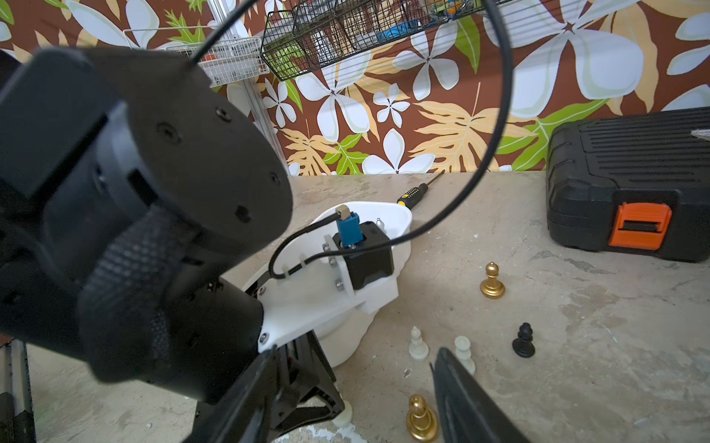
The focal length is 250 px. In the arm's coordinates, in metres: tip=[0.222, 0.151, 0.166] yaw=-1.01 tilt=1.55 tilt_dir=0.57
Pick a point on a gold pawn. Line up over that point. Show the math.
Gold pawn: pixel (492, 287)
Going straight down, the gripper lands: below the picture
Offset right in the picture ≈ 0.122 m
Offset up in the picture ≈ 0.159 m
Picture right, in the arm's axes = (cos(yaw), sin(yaw)) = (cos(-1.01), sin(-1.01)) = (0.532, -0.847)
Picture up, in the arm's axes = (-sin(yaw), cos(yaw)) = (0.847, 0.532)
Move = offset right × picture right + offset up × picture up = 0.122 × (0.532, -0.847) + 0.159 × (0.847, 0.532) = (0.200, -0.019) m
Goal = tip + move = (0.222, 0.151) + (0.200, -0.019) = (0.422, 0.132) m
Length of the move = √(0.200² + (-0.019)²) = 0.201 m
Lined up before the move (within 0.02 m)? 0.201 ≥ 0.02, so no
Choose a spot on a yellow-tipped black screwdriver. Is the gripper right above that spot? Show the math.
Yellow-tipped black screwdriver: pixel (412, 196)
Going straight down, the gripper lands: below the picture
Offset right in the picture ≈ 0.082 m
Offset up in the picture ≈ 0.395 m
Picture right, in the arm's axes = (cos(yaw), sin(yaw)) = (cos(-1.01), sin(-1.01)) = (0.532, -0.847)
Picture up, in the arm's axes = (-sin(yaw), cos(yaw)) = (0.847, 0.532)
Move = offset right × picture right + offset up × picture up = 0.082 × (0.532, -0.847) + 0.395 × (0.847, 0.532) = (0.378, 0.141) m
Goal = tip + move = (0.222, 0.151) + (0.378, 0.141) = (0.600, 0.292) m
Length of the move = √(0.378² + 0.141²) = 0.403 m
Lined up (within 0.02 m)? 0.403 ≥ 0.02, so no
